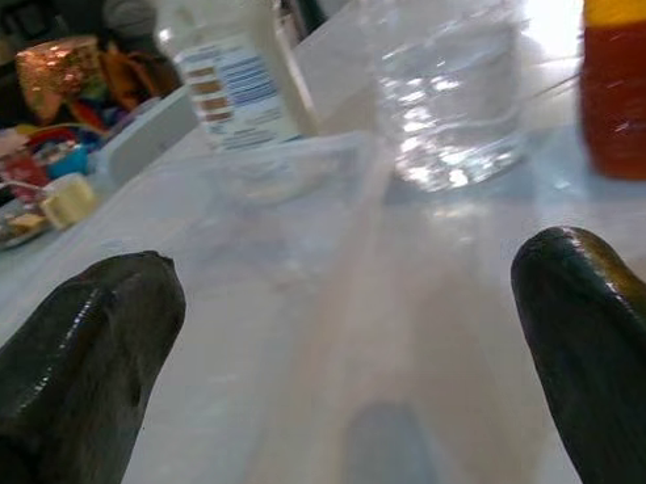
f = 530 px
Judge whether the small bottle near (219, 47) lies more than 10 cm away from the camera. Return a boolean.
true
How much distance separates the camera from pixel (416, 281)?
Maybe 19.5 cm.
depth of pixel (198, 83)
Looks like 24.1 cm.
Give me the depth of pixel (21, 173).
It's about 116.1 cm away.
